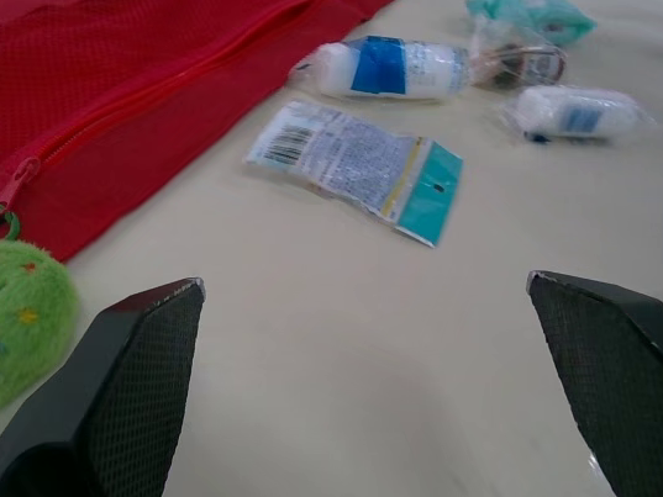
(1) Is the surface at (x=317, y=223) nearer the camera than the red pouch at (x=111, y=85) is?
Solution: Yep
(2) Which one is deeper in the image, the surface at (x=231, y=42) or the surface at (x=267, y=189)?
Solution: The surface at (x=231, y=42)
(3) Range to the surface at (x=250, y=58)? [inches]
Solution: 11 inches
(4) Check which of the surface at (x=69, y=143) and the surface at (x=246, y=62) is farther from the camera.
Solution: The surface at (x=246, y=62)
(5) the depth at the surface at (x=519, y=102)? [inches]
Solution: 11 inches
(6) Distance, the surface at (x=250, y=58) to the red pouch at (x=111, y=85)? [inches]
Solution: 3 inches
